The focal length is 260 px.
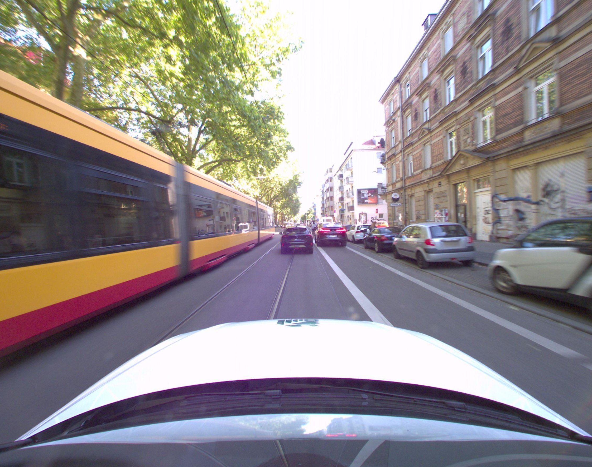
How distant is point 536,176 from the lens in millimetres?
11285

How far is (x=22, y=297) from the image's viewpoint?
9.08 feet

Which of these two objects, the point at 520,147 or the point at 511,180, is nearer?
the point at 520,147

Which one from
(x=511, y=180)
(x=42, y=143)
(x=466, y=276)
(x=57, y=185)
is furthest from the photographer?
(x=511, y=180)

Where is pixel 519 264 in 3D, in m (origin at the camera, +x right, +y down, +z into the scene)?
(4.25, 0.57, 4.91)

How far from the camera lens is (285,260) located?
10.8 meters

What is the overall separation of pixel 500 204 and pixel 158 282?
15684 millimetres

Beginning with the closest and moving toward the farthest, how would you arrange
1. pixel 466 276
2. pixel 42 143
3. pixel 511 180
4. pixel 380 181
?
pixel 42 143
pixel 466 276
pixel 511 180
pixel 380 181

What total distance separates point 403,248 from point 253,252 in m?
7.87

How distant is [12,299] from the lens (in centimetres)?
270

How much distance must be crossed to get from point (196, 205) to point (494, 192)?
14.7 meters

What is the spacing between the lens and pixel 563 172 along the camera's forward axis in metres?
10.2

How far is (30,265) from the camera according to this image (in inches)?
111

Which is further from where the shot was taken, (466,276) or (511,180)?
(511,180)

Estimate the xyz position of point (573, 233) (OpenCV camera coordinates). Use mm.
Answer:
(4325, -9, 4005)

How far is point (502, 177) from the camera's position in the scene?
12890 mm

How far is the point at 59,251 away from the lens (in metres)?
3.23

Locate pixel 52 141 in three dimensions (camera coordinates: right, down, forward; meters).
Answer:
(-3.03, -1.13, 3.11)

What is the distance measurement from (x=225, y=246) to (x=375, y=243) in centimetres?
768

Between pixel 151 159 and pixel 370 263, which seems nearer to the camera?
pixel 151 159

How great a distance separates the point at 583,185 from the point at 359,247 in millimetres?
10227

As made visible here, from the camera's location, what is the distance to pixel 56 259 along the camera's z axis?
10.3 feet

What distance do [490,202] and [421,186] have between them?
753 centimetres
